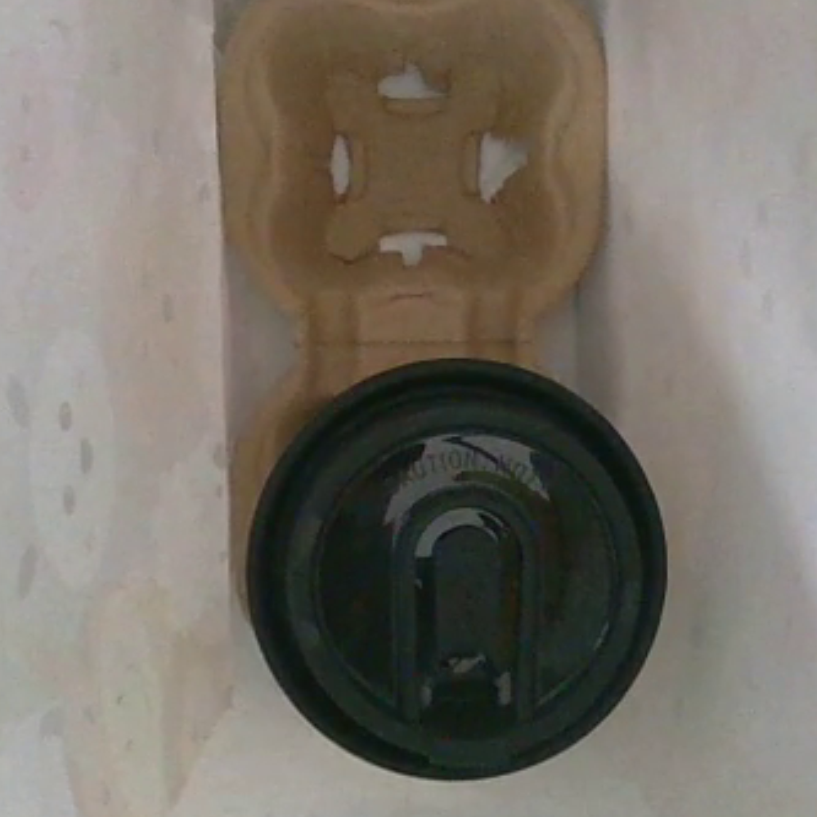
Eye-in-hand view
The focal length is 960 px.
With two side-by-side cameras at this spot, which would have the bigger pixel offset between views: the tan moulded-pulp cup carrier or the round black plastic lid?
the round black plastic lid
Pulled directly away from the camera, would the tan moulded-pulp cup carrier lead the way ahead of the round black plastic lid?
yes
